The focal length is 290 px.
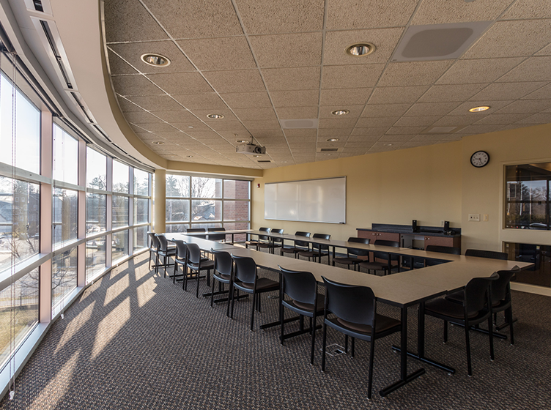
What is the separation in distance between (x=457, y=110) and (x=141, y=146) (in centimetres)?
639

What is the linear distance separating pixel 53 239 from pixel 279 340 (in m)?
3.13

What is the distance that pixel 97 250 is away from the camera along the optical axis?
6.05 meters

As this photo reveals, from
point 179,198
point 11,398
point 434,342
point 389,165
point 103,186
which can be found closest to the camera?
point 11,398

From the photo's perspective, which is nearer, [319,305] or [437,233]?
[319,305]

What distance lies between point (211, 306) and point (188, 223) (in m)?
6.64

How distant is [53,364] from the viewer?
2678 mm

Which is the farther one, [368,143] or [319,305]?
[368,143]

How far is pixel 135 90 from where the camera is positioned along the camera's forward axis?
370 cm

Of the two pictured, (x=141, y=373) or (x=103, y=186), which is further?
(x=103, y=186)

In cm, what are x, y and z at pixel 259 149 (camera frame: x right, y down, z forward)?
(-34, -118, 613)

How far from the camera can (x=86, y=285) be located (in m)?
5.21

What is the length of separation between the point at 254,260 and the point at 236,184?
8295mm

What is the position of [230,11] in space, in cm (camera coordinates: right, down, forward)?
(-34, -147, 218)

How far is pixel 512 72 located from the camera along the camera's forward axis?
3119mm

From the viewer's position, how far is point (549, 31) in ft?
7.91

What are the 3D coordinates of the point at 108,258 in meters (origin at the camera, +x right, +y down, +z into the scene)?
(-3.91, 1.26, 6.70)

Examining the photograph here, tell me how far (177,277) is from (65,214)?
2.49 meters

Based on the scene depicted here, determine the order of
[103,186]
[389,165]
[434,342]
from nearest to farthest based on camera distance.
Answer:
1. [434,342]
2. [103,186]
3. [389,165]

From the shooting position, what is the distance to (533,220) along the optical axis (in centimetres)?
515

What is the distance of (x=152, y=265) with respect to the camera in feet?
23.8

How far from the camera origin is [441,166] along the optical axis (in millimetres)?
6777

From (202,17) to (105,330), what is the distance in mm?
3524
